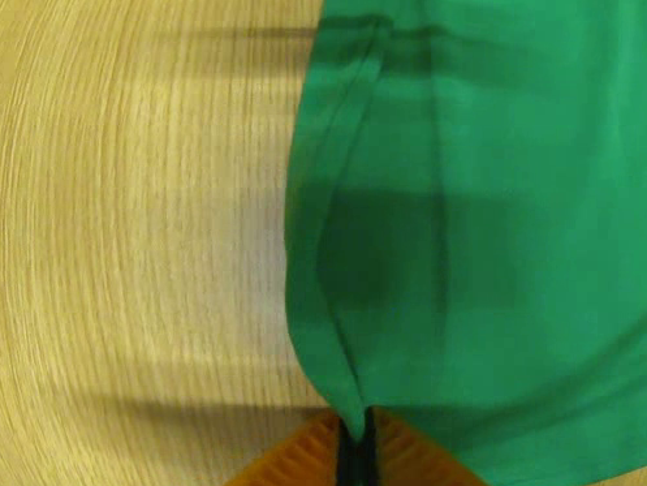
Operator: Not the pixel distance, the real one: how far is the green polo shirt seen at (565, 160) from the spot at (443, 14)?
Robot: My estimate is 7.7 centimetres.
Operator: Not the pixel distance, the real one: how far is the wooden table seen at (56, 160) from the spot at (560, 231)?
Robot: My estimate is 18.6 centimetres.
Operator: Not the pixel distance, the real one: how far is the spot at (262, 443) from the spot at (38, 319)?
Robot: My estimate is 9.8 centimetres.
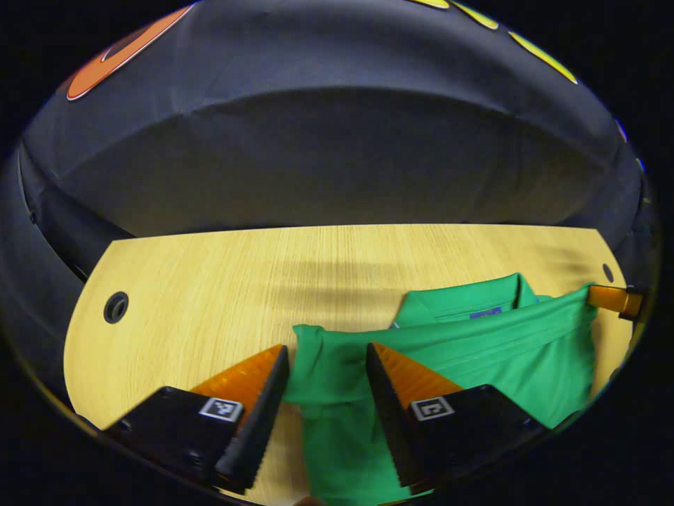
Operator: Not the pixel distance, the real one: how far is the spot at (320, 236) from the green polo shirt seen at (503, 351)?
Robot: My estimate is 24.5 centimetres.
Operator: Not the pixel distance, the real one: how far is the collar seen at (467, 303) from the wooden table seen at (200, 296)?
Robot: My estimate is 27.2 centimetres.
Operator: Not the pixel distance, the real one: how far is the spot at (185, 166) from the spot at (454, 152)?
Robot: My estimate is 27.8 centimetres.
